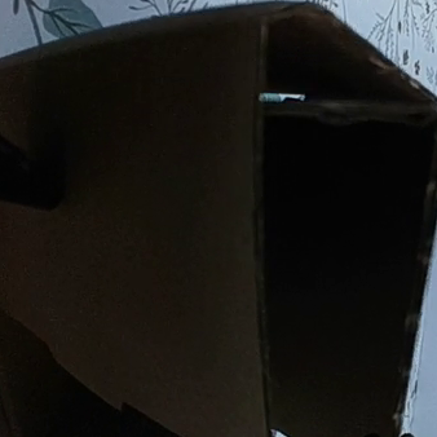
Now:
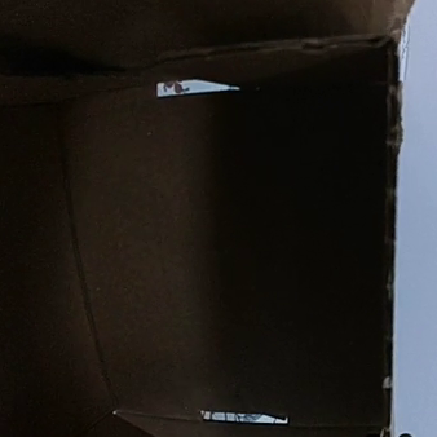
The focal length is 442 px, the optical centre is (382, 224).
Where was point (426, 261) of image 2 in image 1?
out of view
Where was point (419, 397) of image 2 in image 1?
out of view
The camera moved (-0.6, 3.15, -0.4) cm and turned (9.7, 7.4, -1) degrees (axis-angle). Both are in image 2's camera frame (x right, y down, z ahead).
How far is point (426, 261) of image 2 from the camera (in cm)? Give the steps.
Match in image 1: out of view, so can't triangulate
Depth ~ 58.5 cm
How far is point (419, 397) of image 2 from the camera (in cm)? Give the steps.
Match in image 1: out of view, so can't triangulate
Depth ~ 60.4 cm
